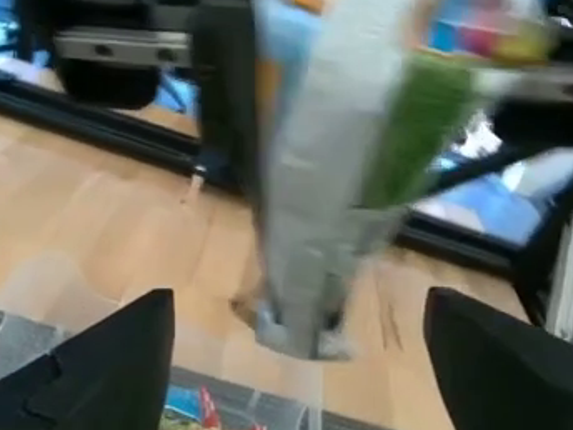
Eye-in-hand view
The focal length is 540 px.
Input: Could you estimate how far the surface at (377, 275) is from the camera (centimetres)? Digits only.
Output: 60.9
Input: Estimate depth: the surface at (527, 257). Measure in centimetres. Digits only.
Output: 69.0
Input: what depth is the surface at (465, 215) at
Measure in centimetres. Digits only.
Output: 81.3
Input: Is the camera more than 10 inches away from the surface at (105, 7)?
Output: No
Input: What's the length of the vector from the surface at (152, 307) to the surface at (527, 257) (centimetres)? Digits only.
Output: 67.7
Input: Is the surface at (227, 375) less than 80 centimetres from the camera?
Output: Yes
